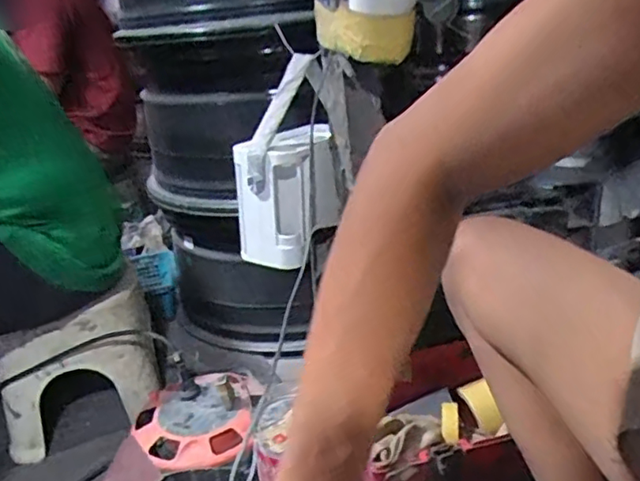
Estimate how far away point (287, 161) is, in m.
0.738
